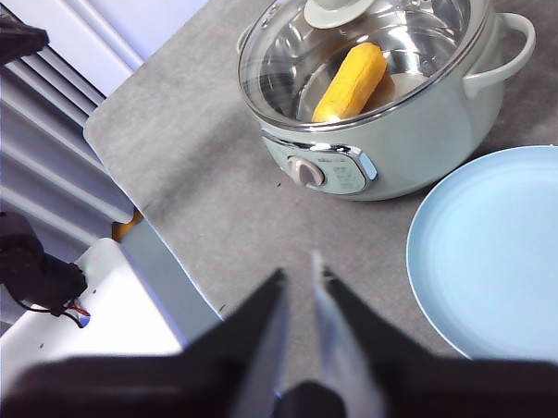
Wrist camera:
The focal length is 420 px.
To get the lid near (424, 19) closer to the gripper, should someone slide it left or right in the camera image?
Left

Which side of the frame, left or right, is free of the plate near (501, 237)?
Left

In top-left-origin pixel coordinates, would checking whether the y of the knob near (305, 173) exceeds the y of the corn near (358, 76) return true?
Yes

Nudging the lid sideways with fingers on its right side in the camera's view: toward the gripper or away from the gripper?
Toward the gripper

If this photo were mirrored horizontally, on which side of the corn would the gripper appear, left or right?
Right

